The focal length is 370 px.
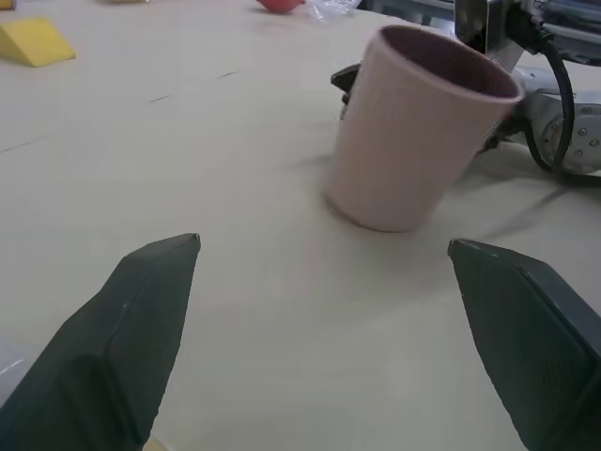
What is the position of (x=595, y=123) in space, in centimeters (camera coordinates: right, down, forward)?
(20.6, -7.2, 25.4)

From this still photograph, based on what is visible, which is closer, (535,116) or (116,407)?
(116,407)

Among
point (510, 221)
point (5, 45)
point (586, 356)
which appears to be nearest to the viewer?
point (586, 356)

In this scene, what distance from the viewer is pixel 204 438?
11.9cm

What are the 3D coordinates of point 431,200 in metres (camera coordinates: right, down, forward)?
(0.073, -0.015, 0.207)

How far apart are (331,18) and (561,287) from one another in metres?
0.63

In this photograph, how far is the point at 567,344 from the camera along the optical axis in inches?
2.39

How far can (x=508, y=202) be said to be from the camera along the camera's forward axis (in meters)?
0.26

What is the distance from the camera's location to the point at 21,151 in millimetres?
239

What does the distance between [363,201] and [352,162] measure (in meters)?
0.02

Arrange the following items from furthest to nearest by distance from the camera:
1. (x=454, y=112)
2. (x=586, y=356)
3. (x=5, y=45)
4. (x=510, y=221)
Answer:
(x=5, y=45) > (x=510, y=221) > (x=454, y=112) > (x=586, y=356)

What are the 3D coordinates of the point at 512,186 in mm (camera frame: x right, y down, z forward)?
(156, -30, 271)

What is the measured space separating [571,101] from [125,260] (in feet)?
0.93

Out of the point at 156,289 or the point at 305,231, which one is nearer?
the point at 156,289

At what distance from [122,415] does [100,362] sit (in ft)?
0.04

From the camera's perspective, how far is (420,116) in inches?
6.70

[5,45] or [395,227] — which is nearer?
[395,227]

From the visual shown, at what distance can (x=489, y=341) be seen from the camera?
0.263 ft

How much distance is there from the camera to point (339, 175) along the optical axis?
0.22 m

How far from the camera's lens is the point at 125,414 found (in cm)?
6.2

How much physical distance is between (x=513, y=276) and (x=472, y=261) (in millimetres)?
16

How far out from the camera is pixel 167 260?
0.259ft

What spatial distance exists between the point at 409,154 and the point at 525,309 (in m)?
0.13
